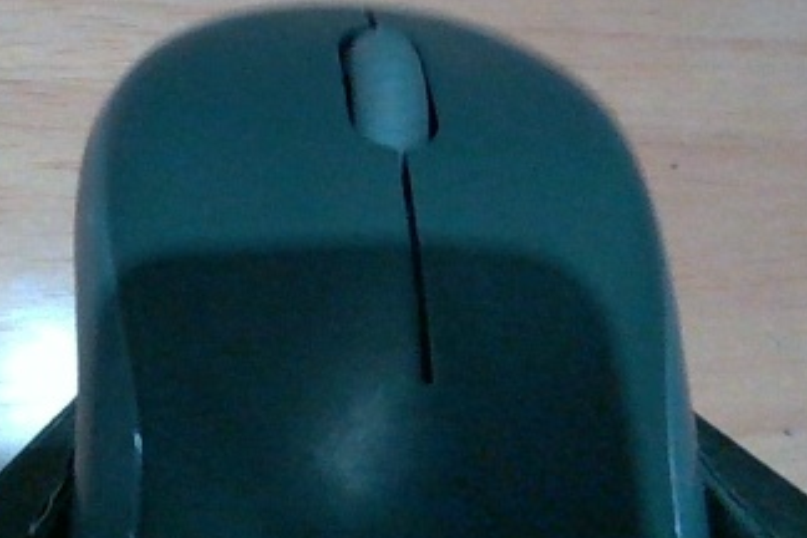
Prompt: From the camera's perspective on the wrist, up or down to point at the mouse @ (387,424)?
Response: up

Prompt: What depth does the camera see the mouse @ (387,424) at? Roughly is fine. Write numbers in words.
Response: seven centimetres

